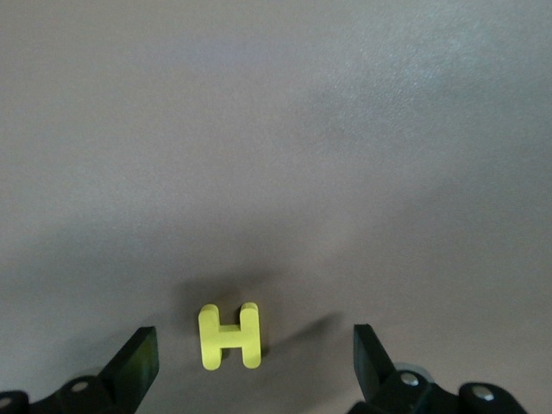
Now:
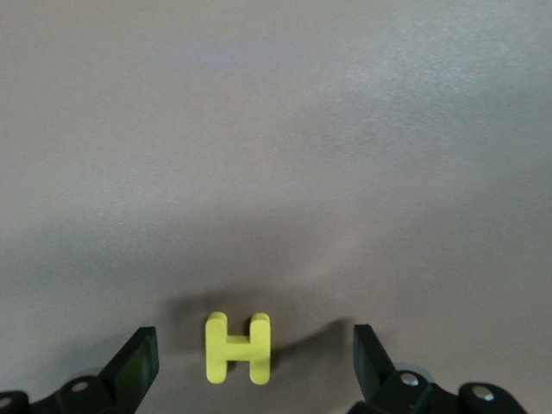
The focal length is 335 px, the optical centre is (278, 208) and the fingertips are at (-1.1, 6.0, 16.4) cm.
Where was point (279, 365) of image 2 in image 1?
[269, 349]
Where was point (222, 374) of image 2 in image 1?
[216, 361]
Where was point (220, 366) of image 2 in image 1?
[214, 354]
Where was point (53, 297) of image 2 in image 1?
[55, 300]
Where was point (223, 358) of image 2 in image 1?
[217, 346]
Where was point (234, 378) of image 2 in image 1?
[228, 363]
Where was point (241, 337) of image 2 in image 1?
[233, 326]
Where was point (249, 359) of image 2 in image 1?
[241, 345]
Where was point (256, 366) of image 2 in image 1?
[248, 352]
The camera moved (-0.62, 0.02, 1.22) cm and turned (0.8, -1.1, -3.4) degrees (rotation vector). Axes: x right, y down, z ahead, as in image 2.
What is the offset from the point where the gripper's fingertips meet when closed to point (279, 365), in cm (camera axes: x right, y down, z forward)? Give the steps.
In image 1: (269, 349)
Lens distortion: small
With the camera's turn undone = (269, 349) rotated by (-0.8, 1.1, 3.4) degrees = (267, 354)
Parallax in x = 267 − 279 = -12 px
Pixels from centre = 267 − 278 = -11 px
Depth = (focal length × move right − pixels from centre × move ahead) / parallax = (335 × (-0.62) − (-11) × 1.22) / (-12) = (-207.7 − (-13.42)) / (-12) = -194.28 / (-12) = 16.2 cm
Right of the camera = (x − centre x) × depth / focal length = (279 − 278) × 16.2 / 335 = 0.0 cm
Down from the camera = (y − centre y) × depth / focal length = (365 − 208) × 16.2 / 335 = 7.6 cm
Offset = (right, down, depth) − fingertips = (0.0, 7.6, 16.2) − (-1.1, 6.0, 16.4) = (1.1, 1.6, -0.2) cm
Would closing now pinch that exact spot? maybe
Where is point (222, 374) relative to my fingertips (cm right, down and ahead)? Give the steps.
In image 1: (216, 361)
Lens distortion: small
With the camera's turn undone = (216, 361) rotated by (-0.8, 1.1, 3.4) degrees = (213, 362)
Parallax in y = 362 − 374 = -12 px
Pixels from centre = 362 − 208 = 154 px
Depth = (focal length × move down − pixels from centre × move ahead) / parallax = (335 × 0.02 − 154 × 1.22) / (-12) = (6.7 − 187.88) / (-12) = -181.18 / (-12) = 15.1 cm
Right of the camera = (x − centre x) × depth / focal length = (222 − 278) × 15.1 / 335 = -2.5 cm
Down from the camera = (y − centre y) × depth / focal length = (374 − 208) × 15.1 / 335 = 7.5 cm
Offset = (right, down, depth) − fingertips = (-2.5, 7.5, 15.1) − (-1.1, 6.0, 16.4) = (-1.4, 1.5, -1.3) cm
Would closing now pinch that exact spot? maybe
